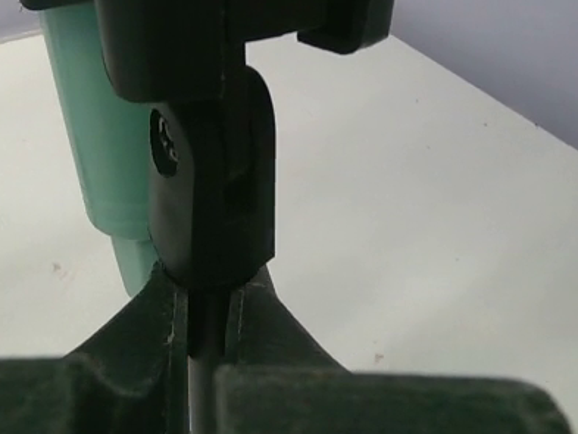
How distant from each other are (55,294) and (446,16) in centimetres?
53.3

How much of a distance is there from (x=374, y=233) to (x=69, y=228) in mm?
237

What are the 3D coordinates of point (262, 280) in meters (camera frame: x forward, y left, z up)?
(0.117, 0.006, -0.013)

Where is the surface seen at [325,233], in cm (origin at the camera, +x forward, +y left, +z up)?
(45.7, -2.8, -1.2)

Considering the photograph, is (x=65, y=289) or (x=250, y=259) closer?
(x=250, y=259)

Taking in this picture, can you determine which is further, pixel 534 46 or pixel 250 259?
pixel 534 46

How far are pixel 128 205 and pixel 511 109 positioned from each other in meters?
0.558

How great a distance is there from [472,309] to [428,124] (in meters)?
0.224

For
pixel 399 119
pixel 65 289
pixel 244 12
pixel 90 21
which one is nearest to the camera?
pixel 244 12

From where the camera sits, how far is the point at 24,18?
25.12 inches

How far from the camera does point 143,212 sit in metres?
0.133

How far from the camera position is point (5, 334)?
362 millimetres

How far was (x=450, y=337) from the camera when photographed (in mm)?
400

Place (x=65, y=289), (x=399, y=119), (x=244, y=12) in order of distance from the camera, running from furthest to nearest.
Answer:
(x=399, y=119) > (x=65, y=289) > (x=244, y=12)

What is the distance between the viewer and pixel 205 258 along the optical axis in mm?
103

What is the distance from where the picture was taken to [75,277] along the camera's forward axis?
400 millimetres

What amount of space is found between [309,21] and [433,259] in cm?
39.0

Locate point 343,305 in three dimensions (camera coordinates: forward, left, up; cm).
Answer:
(40.9, -3.7, -6.1)

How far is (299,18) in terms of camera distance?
0.076m

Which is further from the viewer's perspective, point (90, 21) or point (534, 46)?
point (534, 46)

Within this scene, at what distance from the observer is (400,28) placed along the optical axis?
736mm

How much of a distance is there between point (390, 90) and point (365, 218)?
20.1cm

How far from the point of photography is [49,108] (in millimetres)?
537
